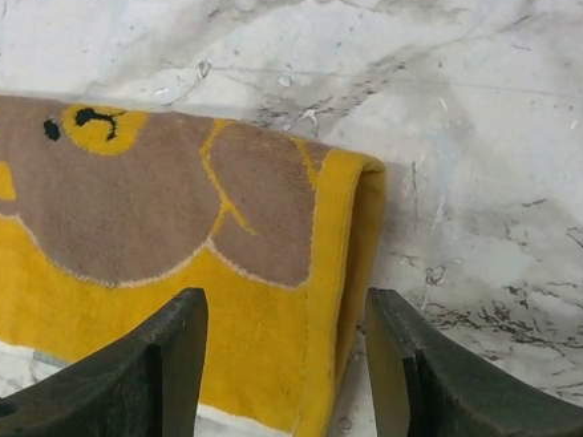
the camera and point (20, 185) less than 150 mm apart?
Nope
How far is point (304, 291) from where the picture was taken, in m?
Around 0.225 m
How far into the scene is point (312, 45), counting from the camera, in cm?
Around 24.1 cm
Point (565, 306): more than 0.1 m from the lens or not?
Yep
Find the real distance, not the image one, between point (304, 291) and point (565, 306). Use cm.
Around 9.5 cm
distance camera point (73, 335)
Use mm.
Around 283 mm
